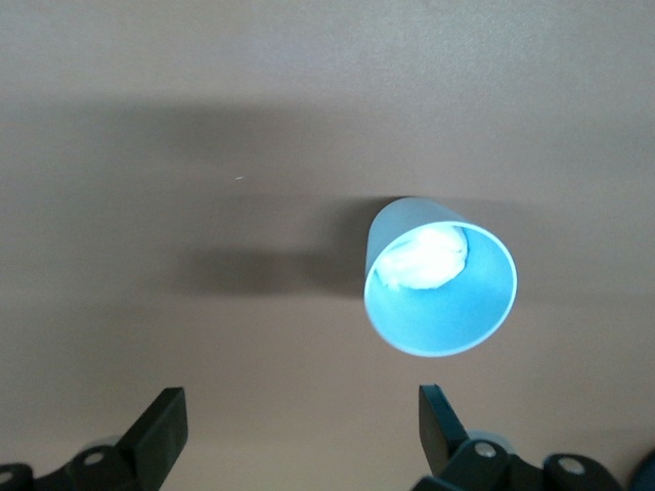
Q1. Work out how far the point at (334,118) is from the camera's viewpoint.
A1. Approx. 23.9 cm

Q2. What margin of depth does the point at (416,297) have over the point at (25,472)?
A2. Approx. 14.8 cm

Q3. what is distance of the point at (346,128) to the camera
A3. Approx. 24.1 cm

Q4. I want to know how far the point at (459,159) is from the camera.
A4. Approx. 24.8 cm

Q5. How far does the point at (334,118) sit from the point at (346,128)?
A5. Approx. 1.0 cm

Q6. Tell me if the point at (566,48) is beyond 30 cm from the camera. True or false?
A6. False

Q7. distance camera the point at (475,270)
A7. Approx. 22.8 cm

